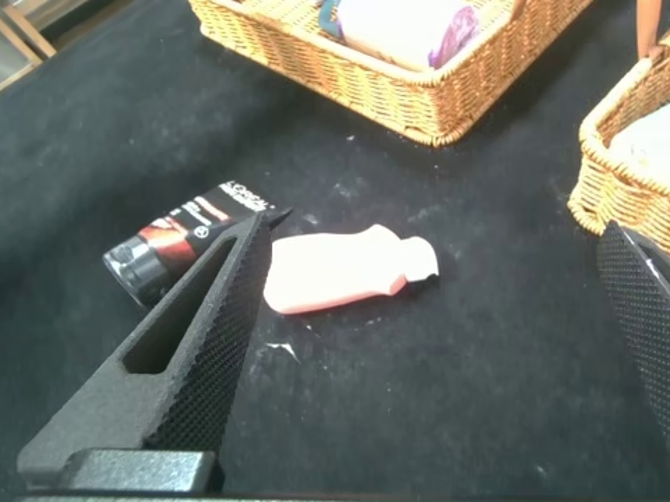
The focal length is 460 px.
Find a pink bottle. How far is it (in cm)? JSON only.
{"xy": [334, 269], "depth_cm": 29.8}
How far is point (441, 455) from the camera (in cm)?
25.1
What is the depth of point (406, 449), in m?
0.26
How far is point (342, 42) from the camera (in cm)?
42.2
